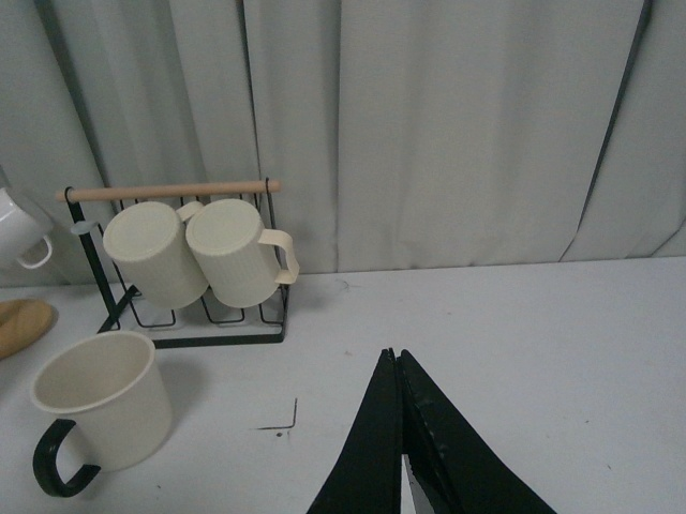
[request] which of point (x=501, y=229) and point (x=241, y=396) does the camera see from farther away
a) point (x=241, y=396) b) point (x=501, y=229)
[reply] b) point (x=501, y=229)
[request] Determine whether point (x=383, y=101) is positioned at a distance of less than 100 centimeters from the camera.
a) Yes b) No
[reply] a) Yes
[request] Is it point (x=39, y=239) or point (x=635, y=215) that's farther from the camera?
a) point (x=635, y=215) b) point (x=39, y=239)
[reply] a) point (x=635, y=215)
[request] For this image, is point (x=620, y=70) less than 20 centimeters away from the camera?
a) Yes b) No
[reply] b) No
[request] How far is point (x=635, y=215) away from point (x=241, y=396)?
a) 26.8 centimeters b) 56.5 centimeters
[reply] b) 56.5 centimeters
